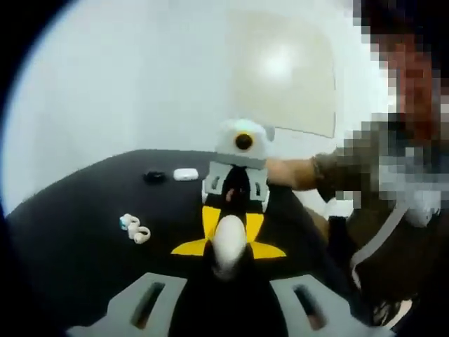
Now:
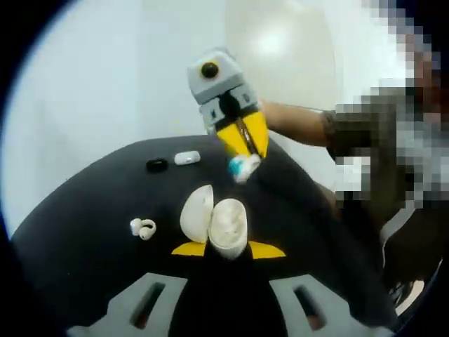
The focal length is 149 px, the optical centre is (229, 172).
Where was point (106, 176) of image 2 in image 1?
[104, 180]
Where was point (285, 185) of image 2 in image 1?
[278, 206]
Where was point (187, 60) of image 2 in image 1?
[193, 78]
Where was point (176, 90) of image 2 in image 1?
[179, 106]
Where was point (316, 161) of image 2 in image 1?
hidden
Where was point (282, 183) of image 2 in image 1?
[275, 204]
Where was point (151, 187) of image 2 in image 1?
[149, 196]
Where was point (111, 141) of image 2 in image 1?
[110, 147]
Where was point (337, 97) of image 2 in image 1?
[333, 123]
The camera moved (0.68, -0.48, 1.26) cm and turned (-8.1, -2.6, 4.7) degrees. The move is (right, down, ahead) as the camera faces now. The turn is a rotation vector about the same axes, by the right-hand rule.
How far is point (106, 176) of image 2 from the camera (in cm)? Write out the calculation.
Match in image 1: (104, 180)
Lens distortion: too large to triangulate
Depth: about 27.5 cm
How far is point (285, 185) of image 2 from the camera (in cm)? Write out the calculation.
Match in image 1: (278, 206)
Lens distortion: small
Without the rotation = (278, 206) rotated by (8.1, 2.6, -4.7) degrees = (286, 180)
Disparity in y = 180 - 185 = -5 px, too small to triangulate
Depth: about 22.2 cm
